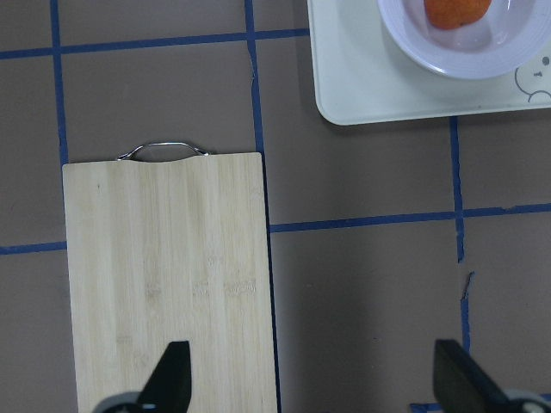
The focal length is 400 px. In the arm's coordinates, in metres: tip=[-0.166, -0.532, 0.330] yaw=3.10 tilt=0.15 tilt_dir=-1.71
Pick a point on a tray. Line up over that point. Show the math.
Tray: pixel (369, 86)
Going straight down, the gripper lands at: (287, 262)
Error right in the picture ~ 0.107 m
Error up in the picture ~ 0.216 m
Picture right, in the arm's axes = (cos(yaw), sin(yaw)) = (cos(3.10), sin(3.10)) = (-0.999, 0.042)
Picture up, in the arm's axes = (-sin(yaw), cos(yaw)) = (-0.042, -0.999)
Move = error right * picture right + error up * picture up = 0.107 * (-0.999, 0.042) + 0.216 * (-0.042, -0.999) = (-0.116, -0.211) m
Target = tip + move = (-0.166, -0.532) + (-0.116, -0.211) = (-0.282, -0.743) m
Length of the move = sqrt((-0.116)**2 + (-0.211)**2) = 0.241 m
Lined up to begin with (within 0.02 m)? 0.241 >= 0.02, so no
